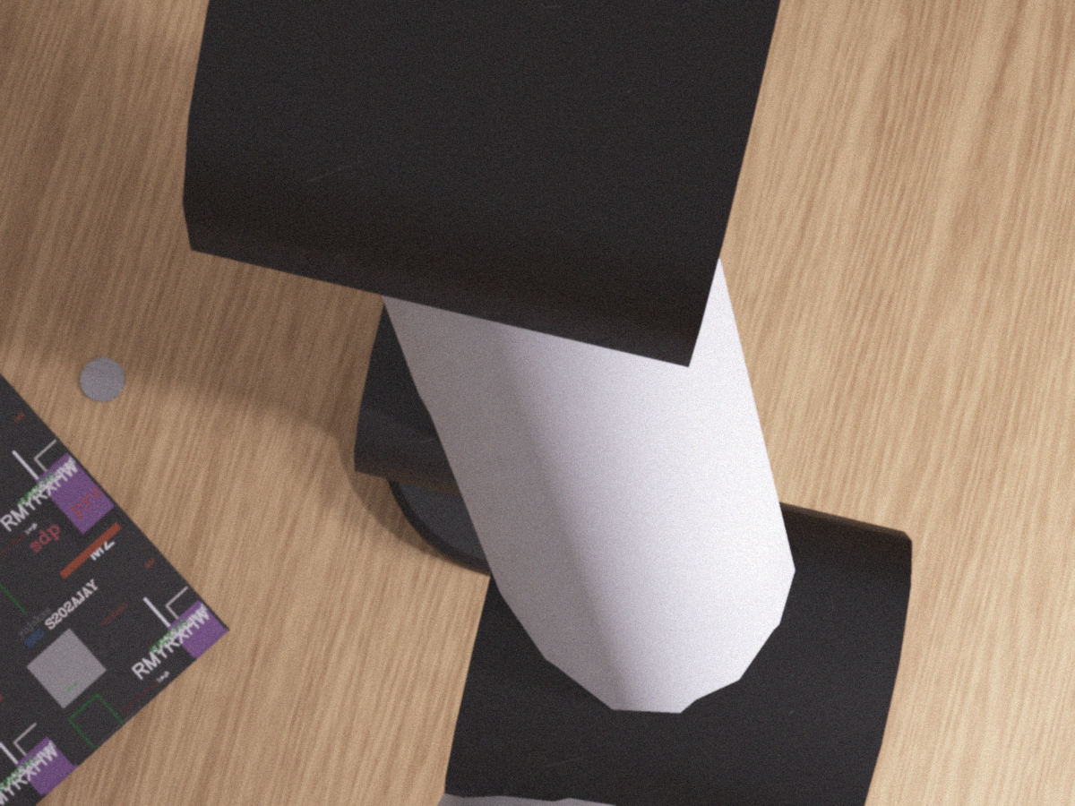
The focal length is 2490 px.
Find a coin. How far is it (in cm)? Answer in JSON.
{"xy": [102, 380], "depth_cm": 103.2}
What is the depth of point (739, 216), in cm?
104.3
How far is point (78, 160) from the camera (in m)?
1.05
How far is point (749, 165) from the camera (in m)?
1.05
